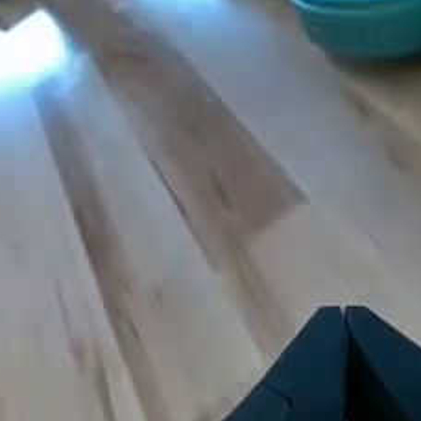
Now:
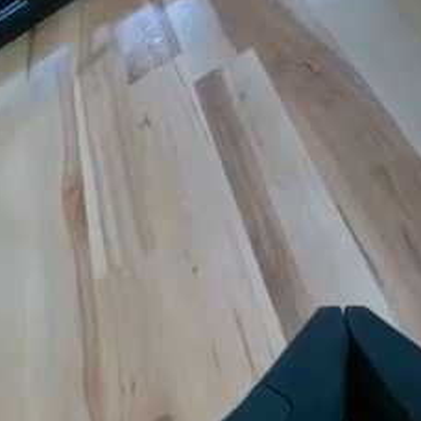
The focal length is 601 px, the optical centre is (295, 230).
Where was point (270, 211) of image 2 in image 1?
[93, 184]
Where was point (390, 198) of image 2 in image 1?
[201, 148]
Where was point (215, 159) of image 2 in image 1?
[45, 151]
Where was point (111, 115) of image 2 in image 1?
out of view
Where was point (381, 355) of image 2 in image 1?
on the gripper
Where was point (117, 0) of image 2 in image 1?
out of view
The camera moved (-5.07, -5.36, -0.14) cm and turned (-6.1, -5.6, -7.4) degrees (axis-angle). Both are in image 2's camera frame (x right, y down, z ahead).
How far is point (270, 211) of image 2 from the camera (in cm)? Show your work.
Match in image 1: (93, 184)
Lens distortion: small
Corrected for the turn = (93, 184) rotated by (6.1, 5.6, 7.4) degrees = (165, 99)
Shift in y = 99 - 211 = -112 px
Pixels from centre = 99 - 230 = -131 px
Depth = (focal length × move down - pixels from centre × move ahead) / shift = (601 × (-5.36) - (-131) × (-0.14)) / (-112) = (-3221.36 - 18.34) / (-112) = -3239.7 / (-112) = 28.9 cm
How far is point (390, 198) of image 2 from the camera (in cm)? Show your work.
Match in image 1: (201, 148)
Lens distortion: small
Corrected for the turn = (201, 148) rotated by (6.1, 5.6, 7.4) degrees = (275, 75)
Shift in y = 75 - 198 = -123 px
Pixels from centre = 75 - 230 = -155 px
Depth = (focal length × move down - pixels from centre × move ahead) / shift = (601 × (-5.36) - (-155) × (-0.14)) / (-123) = (-3221.36 - 21.7) / (-123) = -3243.06 / (-123) = 26.4 cm
